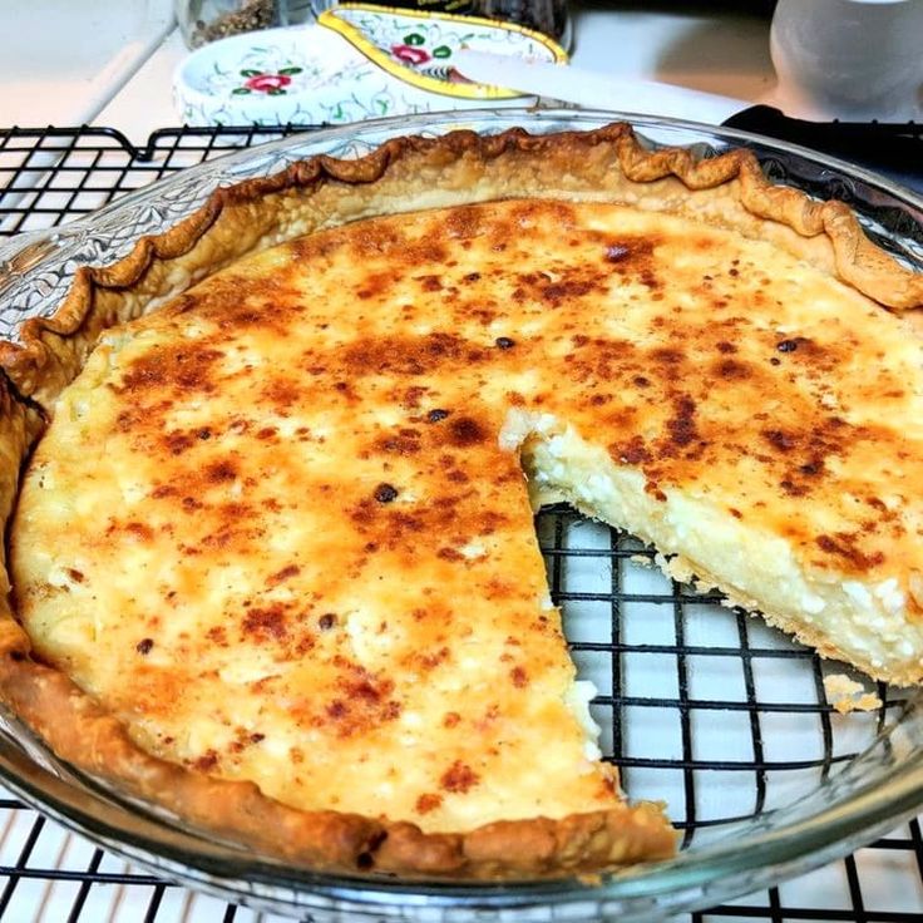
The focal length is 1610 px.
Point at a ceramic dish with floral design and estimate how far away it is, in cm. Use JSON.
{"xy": [346, 68], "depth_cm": 88.4}
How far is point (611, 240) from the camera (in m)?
0.699
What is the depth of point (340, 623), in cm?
57.0
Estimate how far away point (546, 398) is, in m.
0.636
